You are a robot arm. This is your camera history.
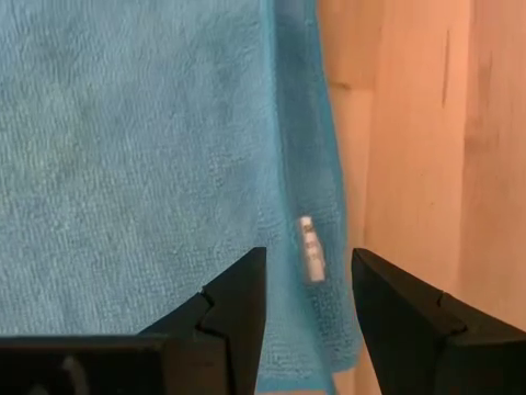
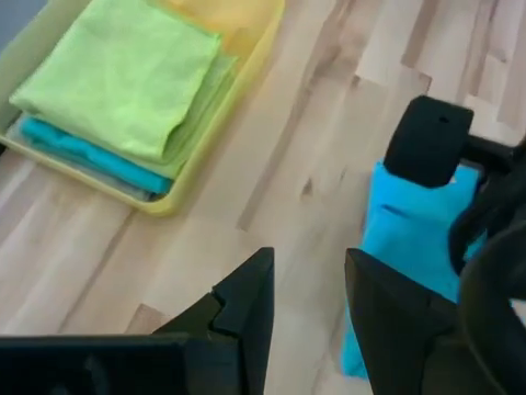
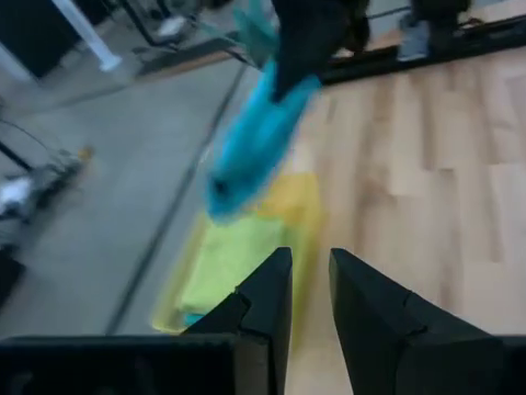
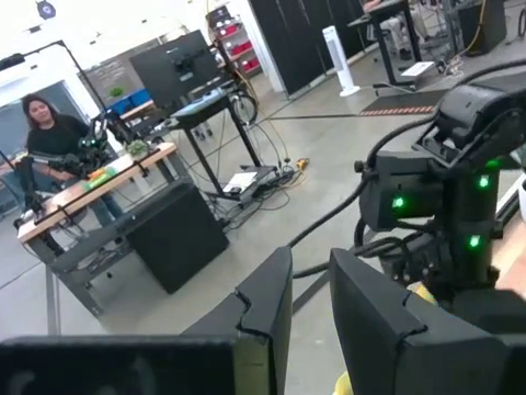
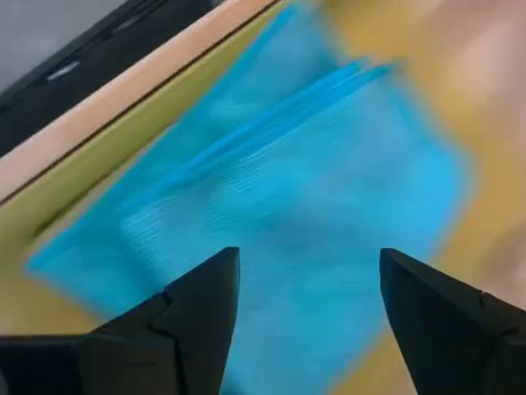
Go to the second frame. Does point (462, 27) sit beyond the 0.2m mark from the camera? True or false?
True

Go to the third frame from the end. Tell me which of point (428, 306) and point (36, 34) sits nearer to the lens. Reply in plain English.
Checking point (428, 306) against point (36, 34), the one with less depth is point (428, 306).

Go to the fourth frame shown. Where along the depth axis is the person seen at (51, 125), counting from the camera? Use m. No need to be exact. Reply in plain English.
The depth of the person seen at (51, 125) is 2.97m.

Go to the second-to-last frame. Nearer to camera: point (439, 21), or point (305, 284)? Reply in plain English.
Between point (439, 21) and point (305, 284), the one that comes first in depth is point (305, 284).

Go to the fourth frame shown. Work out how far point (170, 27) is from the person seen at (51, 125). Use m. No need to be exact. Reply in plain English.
Measured in 3D, the distance from point (170, 27) to the person seen at (51, 125) is 2.55m.

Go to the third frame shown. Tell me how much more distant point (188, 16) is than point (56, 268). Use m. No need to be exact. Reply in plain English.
How much farther point (188, 16) is than point (56, 268) from the camera: 2.23m.

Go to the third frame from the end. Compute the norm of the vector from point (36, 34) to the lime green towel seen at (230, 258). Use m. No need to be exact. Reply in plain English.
Measured in 3D, the distance from point (36, 34) to the lime green towel seen at (230, 258) is 5.50m.

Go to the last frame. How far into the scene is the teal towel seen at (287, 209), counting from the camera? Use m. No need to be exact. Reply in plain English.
The distance between the lens and the teal towel seen at (287, 209) is 0.19m.

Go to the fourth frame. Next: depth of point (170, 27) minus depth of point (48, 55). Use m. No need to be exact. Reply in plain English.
Seen from the camera, point (170, 27) lies further off than point (48, 55) by about 0.78m.

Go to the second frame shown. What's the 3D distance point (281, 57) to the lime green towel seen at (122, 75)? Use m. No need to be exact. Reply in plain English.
The 3D distance between point (281, 57) and the lime green towel seen at (122, 75) comes to 0.18m.

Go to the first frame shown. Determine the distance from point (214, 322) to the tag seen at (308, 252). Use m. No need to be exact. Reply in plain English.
A string stretched from point (214, 322) to the tag seen at (308, 252) would measure 0.08m.

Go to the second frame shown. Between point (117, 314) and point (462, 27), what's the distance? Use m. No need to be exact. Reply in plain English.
The estimated distance from point (462, 27) to point (117, 314) is 0.52m.

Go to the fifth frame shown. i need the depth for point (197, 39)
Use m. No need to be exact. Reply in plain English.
The range from the camera to point (197, 39) is 0.23m.

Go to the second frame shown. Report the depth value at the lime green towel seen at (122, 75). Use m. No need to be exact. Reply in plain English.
Along the camera's viewing axis, the lime green towel seen at (122, 75) is 0.32m out.

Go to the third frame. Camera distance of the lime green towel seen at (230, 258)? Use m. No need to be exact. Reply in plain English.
The lime green towel seen at (230, 258) lies at roughly 0.49m from the camera.

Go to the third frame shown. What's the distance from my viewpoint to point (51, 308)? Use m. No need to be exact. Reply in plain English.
Judging by eye, point (51, 308) is 2.05m from the camera.

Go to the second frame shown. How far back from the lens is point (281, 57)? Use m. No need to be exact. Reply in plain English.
The distance from the camera to point (281, 57) is 0.41m.

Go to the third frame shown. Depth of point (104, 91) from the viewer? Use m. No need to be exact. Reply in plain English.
Looking through the camera, point (104, 91) is about 4.23m away.

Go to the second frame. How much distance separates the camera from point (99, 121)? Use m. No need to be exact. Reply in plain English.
Relative to the camera, point (99, 121) sits at a depth of 0.31m.

